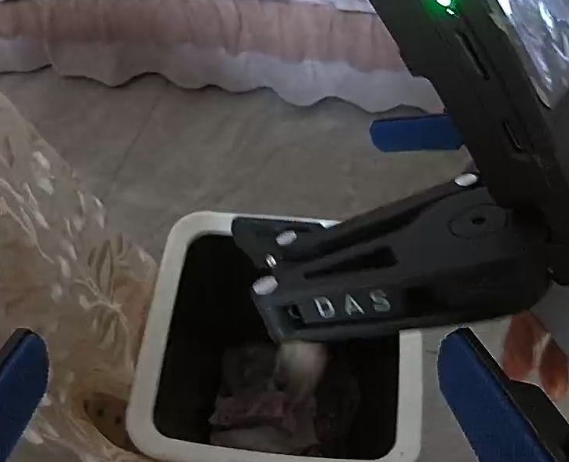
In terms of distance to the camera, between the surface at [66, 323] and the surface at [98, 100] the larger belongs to the surface at [98, 100].
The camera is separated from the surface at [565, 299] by 109 mm.
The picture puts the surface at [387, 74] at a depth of 749 mm.
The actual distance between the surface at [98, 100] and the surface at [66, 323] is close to 810 mm.
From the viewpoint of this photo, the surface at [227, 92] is 897 mm away.
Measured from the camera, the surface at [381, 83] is 771 mm away.
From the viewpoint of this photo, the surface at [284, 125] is 849 mm away.
